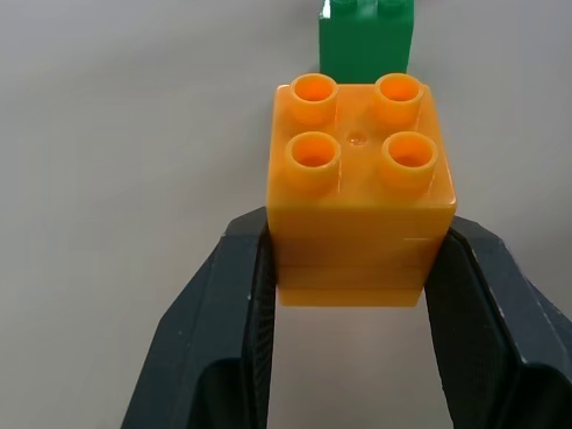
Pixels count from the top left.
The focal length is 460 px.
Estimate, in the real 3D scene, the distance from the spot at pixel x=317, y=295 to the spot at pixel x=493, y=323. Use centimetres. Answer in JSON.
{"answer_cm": 4.1}
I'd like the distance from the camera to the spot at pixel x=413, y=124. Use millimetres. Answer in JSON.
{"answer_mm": 88}
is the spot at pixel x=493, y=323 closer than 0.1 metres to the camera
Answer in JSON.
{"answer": true}
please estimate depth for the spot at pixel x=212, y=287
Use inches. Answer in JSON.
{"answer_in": 2.7}
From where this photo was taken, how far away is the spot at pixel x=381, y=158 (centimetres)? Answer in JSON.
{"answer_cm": 7.9}
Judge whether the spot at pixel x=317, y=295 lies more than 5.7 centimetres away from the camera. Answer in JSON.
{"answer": true}
